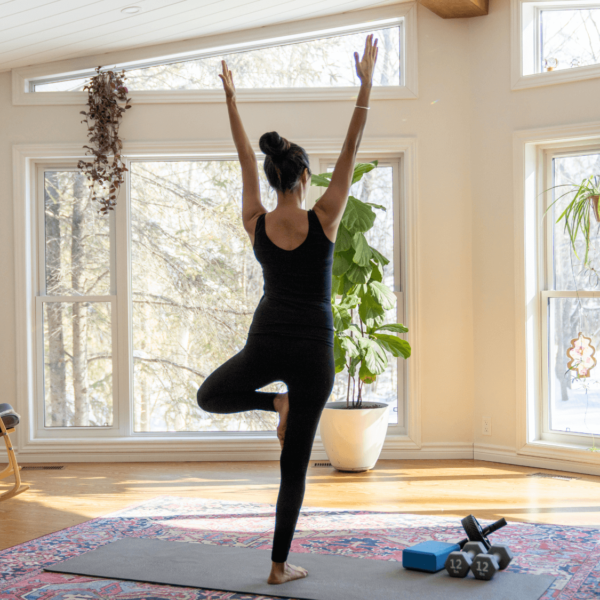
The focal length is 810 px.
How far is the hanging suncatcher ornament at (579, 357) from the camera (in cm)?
482.4
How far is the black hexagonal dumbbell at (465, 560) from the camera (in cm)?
280.9
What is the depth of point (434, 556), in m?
2.887
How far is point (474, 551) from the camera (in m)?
2.842
